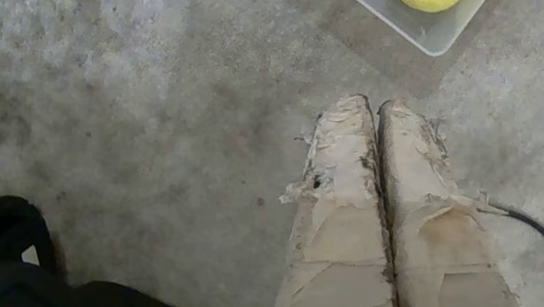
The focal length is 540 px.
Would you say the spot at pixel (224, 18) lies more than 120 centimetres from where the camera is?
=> nope
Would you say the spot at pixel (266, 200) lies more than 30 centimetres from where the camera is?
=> yep
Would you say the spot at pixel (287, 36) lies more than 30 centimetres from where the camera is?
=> yep
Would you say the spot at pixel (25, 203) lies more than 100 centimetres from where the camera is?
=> nope
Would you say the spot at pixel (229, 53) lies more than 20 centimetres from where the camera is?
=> yep
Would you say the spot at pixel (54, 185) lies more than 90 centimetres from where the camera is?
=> nope
